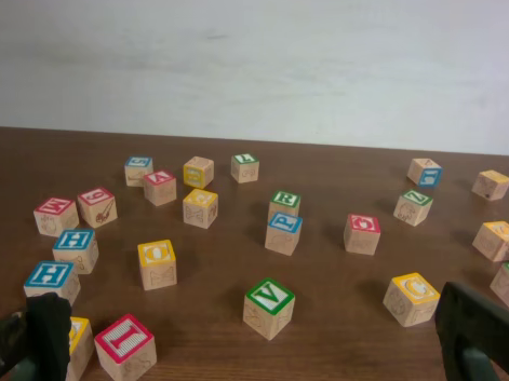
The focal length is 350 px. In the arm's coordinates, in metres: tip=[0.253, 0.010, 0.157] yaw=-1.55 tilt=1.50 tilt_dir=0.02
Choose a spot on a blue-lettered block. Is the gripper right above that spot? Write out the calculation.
Blue-lettered block: pixel (53, 277)
Going straight down, the gripper lands: below the image
Offset right in the image ~ -0.148 m
Offset up in the image ~ 0.146 m
Image right, in the arm's axes = (cos(yaw), sin(yaw)) = (cos(-1.55), sin(-1.55)) = (0.021, -1.000)
Image up, in the arm's axes = (-sin(yaw), cos(yaw)) = (1.000, 0.021)
Move = offset right * image right + offset up * image up = -0.148 * (0.021, -1.000) + 0.146 * (1.000, 0.021) = (0.143, 0.151) m
Target = tip + move = (0.253, 0.010) + (0.143, 0.151) = (0.396, 0.161) m
Length of the move = sqrt(0.143**2 + 0.151**2) = 0.208 m
Lined up (within 0.02 m)? 0.208 >= 0.02, so no
